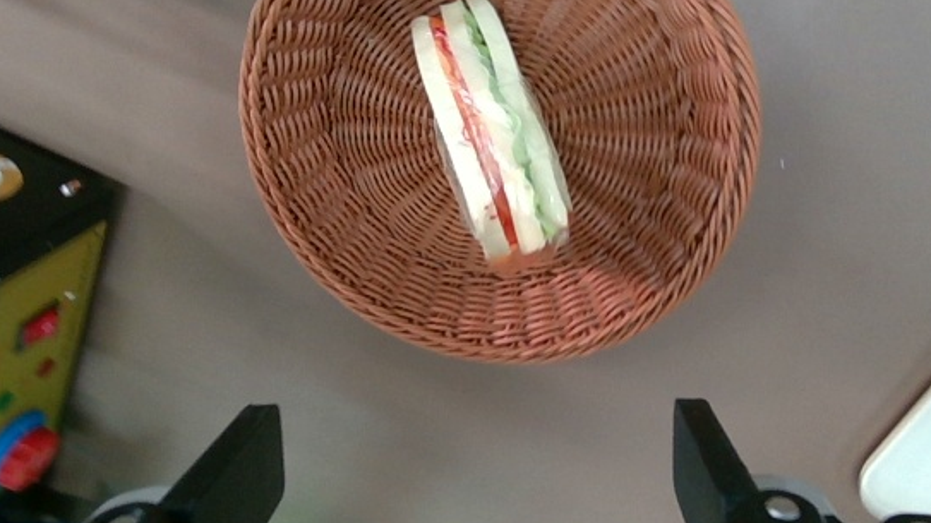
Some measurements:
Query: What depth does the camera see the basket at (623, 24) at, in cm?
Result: About 38.7 cm from the camera.
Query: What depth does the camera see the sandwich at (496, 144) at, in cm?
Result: About 33.0 cm from the camera.
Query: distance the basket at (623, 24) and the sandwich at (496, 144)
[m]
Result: Approximately 0.116 m.
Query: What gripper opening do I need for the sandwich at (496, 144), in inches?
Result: About 2.0 in across.
